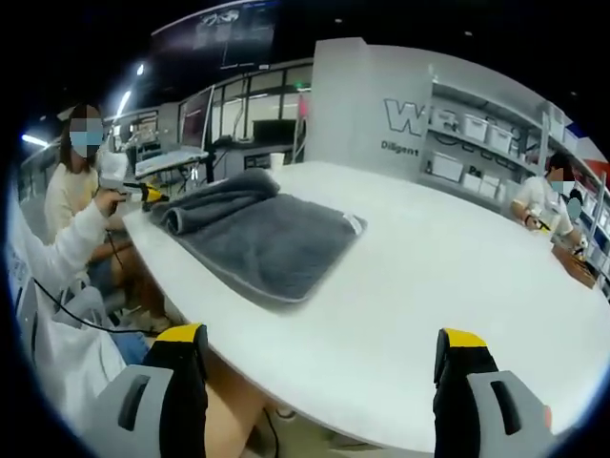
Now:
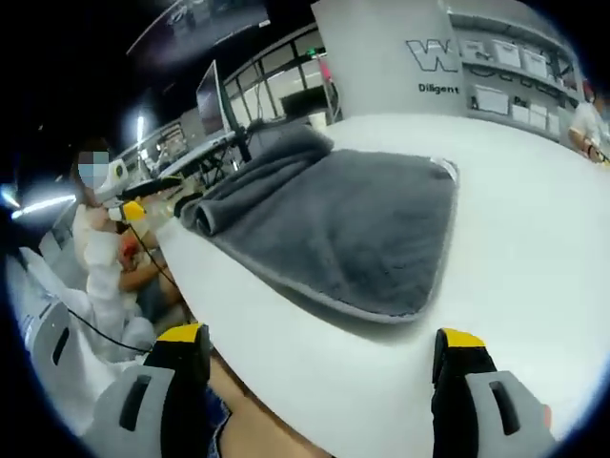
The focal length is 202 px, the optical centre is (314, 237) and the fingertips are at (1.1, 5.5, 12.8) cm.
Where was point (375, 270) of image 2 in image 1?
[279, 276]
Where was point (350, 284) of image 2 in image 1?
[262, 280]
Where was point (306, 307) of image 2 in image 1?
[233, 288]
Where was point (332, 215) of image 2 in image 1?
[262, 241]
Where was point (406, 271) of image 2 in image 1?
[297, 280]
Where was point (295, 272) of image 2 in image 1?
[231, 268]
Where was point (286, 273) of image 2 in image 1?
[225, 268]
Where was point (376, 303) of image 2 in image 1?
[274, 292]
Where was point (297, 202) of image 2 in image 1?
[242, 227]
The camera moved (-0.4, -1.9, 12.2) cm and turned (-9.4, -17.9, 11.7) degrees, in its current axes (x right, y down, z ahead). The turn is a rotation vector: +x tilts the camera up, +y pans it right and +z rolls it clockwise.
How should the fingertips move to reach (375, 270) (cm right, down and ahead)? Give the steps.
Same point in image 1: (279, 276)
Lens distortion: small
Without the rotation = (279, 276) rotated by (9.4, 17.9, -11.7) degrees = (348, 242)
Disparity in y = 242 - 270 = -28 px
Pixels from centre = 242 - 237 = 5 px
Depth = (focal length · move down - pixels from centre · move ahead) / disparity = (202 · (-1.9) - 5 · 12.2) / (-28) = (-383.8 - 61) / (-28) = -444.8 / (-28) = 15.9 cm
Right of the camera ≈ 5.0 cm
Down from the camera ≈ 2.7 cm
Offset = (right, down, depth) - fingertips = (5.0, 2.7, 15.9) - (1.1, 5.5, 12.8) = (3.9, -2.8, 3.1) cm
Between the fingers? no
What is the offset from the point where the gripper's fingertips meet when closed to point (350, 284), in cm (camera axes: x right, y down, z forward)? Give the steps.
Same point in image 1: (262, 280)
Lens distortion: small
Without the rotation = (262, 280) rotated by (9.4, 17.9, -11.7) degrees = (332, 248)
Disparity in y = 248 - 284 = -36 px
Pixels from centre = 248 - 237 = 11 px
Depth = (focal length · move down - pixels from centre · move ahead) / disparity = (202 · (-1.9) - 11 · 12.2) / (-36) = (-383.8 - 134.2) / (-36) = -518 / (-36) = 14.4 cm
Right of the camera ≈ 2.6 cm
Down from the camera ≈ 3.5 cm
Offset = (right, down, depth) - fingertips = (2.6, 3.5, 14.4) - (1.1, 5.5, 12.8) = (1.5, -2.0, 1.6) cm
Between the fingers? no
